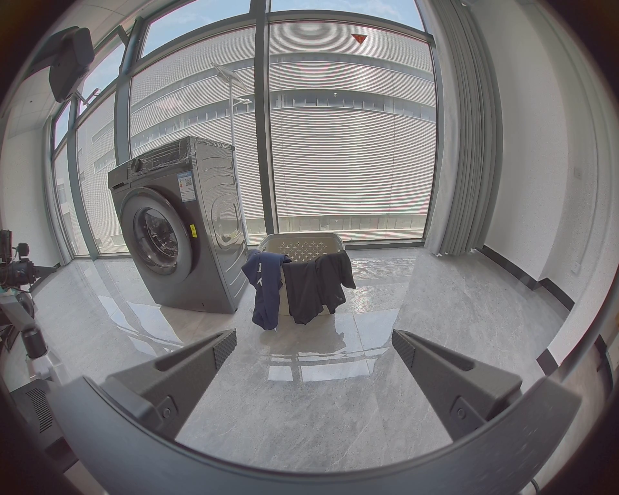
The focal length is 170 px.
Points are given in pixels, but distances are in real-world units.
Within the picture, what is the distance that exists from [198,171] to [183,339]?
770 millimetres

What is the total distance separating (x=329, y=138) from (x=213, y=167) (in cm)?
91.2

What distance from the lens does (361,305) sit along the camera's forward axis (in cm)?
85.8

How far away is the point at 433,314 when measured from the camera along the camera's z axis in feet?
2.412

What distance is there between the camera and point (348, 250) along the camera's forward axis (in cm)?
145.2

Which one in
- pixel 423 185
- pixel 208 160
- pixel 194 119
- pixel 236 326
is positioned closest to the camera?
pixel 208 160

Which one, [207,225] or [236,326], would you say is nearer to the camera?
[207,225]

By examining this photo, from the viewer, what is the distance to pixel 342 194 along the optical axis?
4.394 ft

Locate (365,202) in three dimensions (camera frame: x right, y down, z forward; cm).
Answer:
(47.8, -38.8, 137.2)

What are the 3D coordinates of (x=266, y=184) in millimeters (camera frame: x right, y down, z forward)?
(-307, -445, 1125)

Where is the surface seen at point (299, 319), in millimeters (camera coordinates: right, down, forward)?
(-45, 313, 690)

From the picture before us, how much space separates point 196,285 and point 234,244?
0.945ft

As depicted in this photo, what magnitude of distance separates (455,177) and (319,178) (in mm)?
1072

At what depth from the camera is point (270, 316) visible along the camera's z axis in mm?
667

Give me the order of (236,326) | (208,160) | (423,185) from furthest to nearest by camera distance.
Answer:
(423,185) > (236,326) > (208,160)

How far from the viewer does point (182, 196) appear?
527 millimetres

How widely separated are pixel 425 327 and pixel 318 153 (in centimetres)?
133.1

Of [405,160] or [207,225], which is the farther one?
[405,160]

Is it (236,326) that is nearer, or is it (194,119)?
(236,326)

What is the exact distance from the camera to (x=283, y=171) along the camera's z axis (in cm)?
124.3

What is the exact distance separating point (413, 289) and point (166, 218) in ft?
4.412

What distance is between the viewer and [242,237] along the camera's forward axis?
3.147ft

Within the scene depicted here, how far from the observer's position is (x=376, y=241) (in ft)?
4.898
